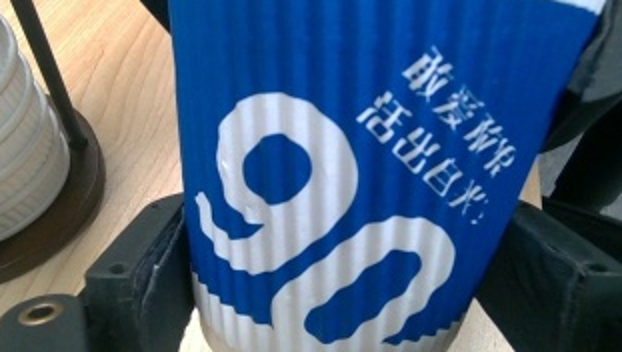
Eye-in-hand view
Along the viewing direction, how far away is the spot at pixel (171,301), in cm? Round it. 8 cm
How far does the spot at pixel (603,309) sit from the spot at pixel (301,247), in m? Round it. 0.05 m
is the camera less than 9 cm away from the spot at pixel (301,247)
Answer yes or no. yes
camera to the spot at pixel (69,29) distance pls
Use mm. 267 mm
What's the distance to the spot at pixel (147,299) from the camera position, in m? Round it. 0.07 m
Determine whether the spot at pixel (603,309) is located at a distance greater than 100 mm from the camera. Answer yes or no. no
